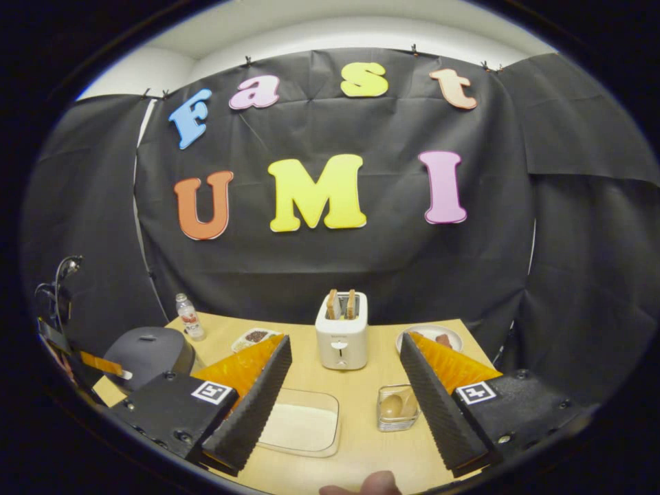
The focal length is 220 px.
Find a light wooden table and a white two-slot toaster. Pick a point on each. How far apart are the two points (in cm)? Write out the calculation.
Light wooden table: pixel (372, 385), depth: about 45.4 cm
White two-slot toaster: pixel (342, 333), depth: about 47.9 cm
Offset in the image plane: about 18.0 cm
Depth offset = 47.9 - 45.4 = 2.5 cm
Total distance = sqrt(offset in the image plane^2 + depth offset^2) = sqrt(18.0^2 + 2.5^2) = 18.2 cm
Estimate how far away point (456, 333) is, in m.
0.580
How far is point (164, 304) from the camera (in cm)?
88.9
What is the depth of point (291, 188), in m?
0.793
